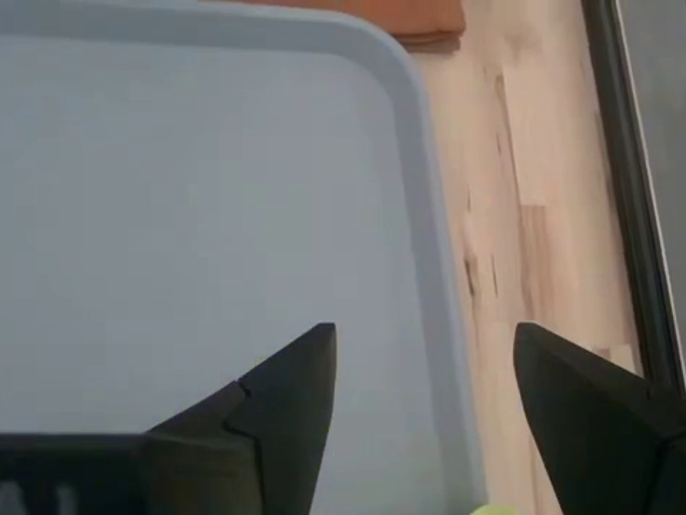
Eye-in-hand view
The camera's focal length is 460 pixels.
1. If I'm looking through this camera, how far away is the point at <323, 208>?
Around 320 millimetres
2. distance from camera to the point at <545, 29>?
Around 397 millimetres
3. How far away from the viewer does the point at <110, 215> sit?
Around 290 millimetres
